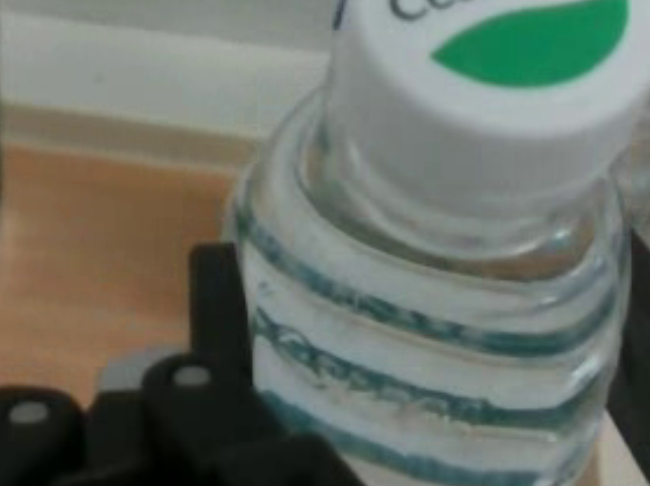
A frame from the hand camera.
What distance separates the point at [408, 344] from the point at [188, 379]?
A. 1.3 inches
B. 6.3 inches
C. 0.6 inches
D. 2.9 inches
A. 1.3 inches
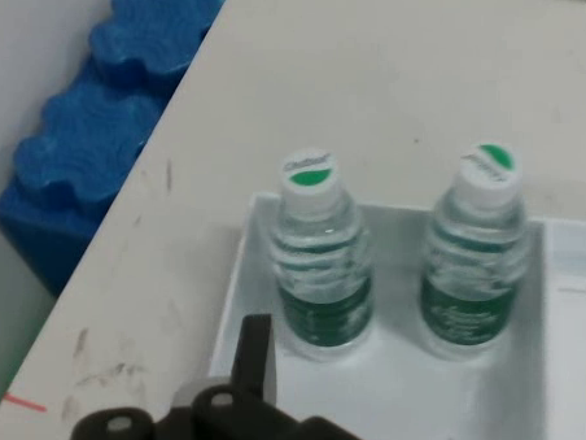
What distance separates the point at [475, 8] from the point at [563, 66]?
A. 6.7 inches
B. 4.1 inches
B. 4.1 inches
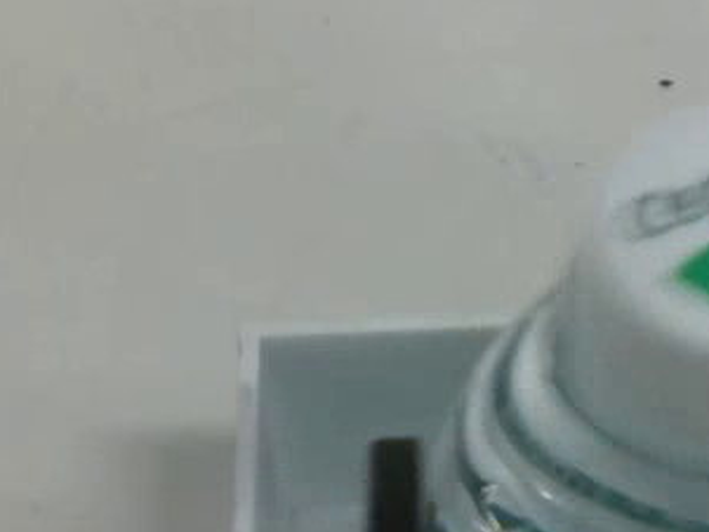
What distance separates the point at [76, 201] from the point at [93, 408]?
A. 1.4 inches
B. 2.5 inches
B. 2.5 inches
